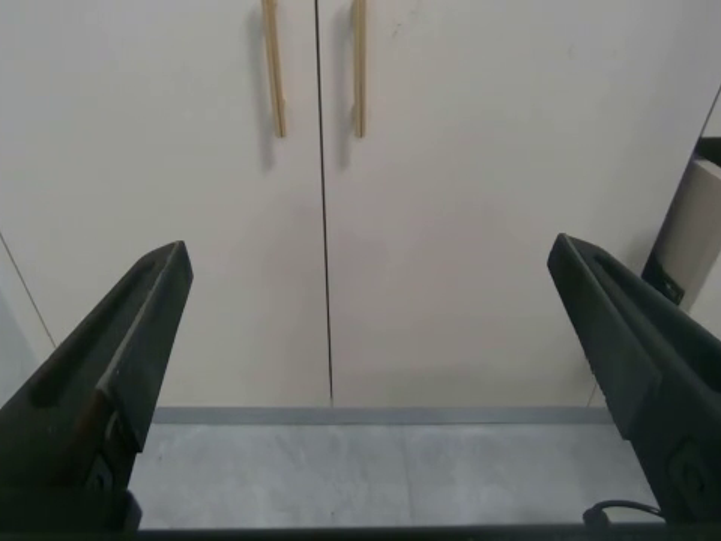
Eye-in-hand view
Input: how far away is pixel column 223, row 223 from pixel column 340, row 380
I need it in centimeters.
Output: Approx. 29.4 centimetres
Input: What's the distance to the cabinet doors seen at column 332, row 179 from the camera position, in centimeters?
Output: Approx. 52.2 centimetres
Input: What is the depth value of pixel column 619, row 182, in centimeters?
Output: Approx. 53.5 centimetres
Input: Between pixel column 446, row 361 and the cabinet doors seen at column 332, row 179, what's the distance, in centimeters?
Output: Approx. 31.5 centimetres
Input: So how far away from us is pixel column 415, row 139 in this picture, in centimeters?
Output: Approx. 49.9 centimetres
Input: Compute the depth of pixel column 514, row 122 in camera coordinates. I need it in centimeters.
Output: Approx. 49.3 centimetres
